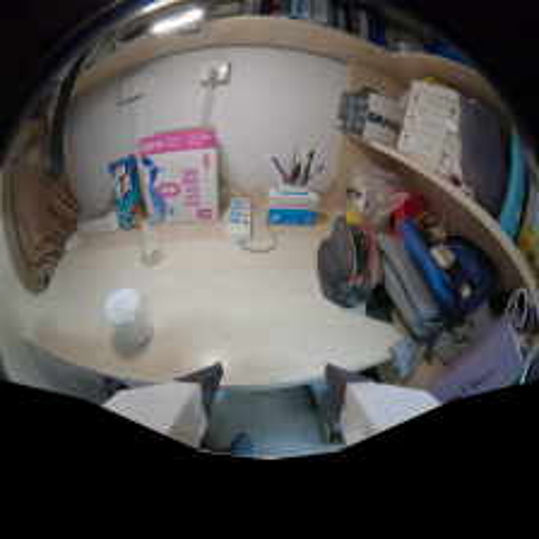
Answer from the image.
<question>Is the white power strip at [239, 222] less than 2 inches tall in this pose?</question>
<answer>Yep</answer>
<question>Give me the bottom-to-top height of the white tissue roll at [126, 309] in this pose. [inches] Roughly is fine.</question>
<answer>3</answer>
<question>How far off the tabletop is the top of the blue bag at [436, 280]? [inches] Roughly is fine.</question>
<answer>7</answer>
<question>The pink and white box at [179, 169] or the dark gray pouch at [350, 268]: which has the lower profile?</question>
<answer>dark gray pouch</answer>
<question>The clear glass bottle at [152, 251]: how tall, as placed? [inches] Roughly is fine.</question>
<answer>4</answer>
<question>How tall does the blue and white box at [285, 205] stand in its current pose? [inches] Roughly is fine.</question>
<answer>4</answer>
